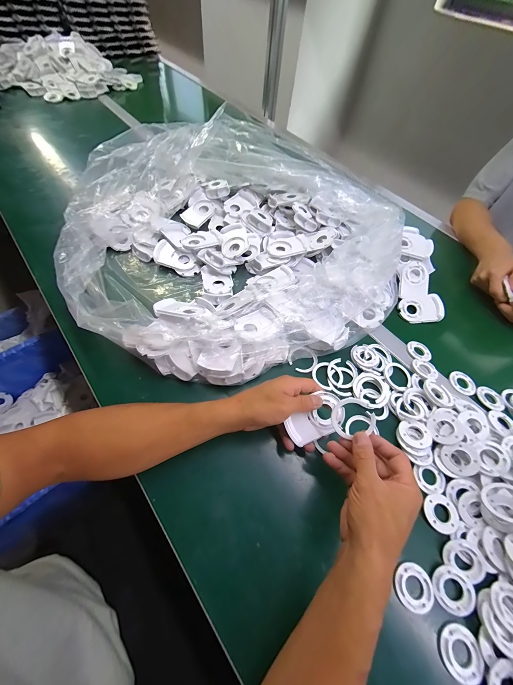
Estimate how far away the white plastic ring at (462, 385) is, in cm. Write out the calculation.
Endpoints: (450, 373), (475, 394)
True span ≈ 5.7 cm
Apparent span = √((475 − 450)² + (394 − 373)²) = 33 px
Focal length ≈ 260 px
Distance from the camera = focal length × true span / apparent span = 260 × 5.7 / 33 = 44.9 cm
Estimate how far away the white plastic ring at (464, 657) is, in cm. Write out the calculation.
Endpoints: (449, 623), (471, 684)
True span ≈ 7.0 cm
Apparent span = √((471 − 449)² + (684 − 623)²) = 65 px
Distance from the camera = focal length × true span / apparent span = 260 × 7.0 / 65 = 28.0 cm
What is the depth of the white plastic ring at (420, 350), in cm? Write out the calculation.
Endpoints: (407, 351), (430, 351)
True span ≈ 4.2 cm
Apparent span = 430 − 407 = 23 px
Distance from the camera = focal length × true span / apparent span = 260 × 4.2 / 23 = 47.5 cm
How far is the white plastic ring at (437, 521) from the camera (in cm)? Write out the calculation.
Endpoints: (441, 494), (441, 534)
True span ≈ 5.3 cm
Apparent span = 534 − 494 = 40 px
Distance from the camera = focal length × true span / apparent span = 260 × 5.3 / 40 = 34.5 cm
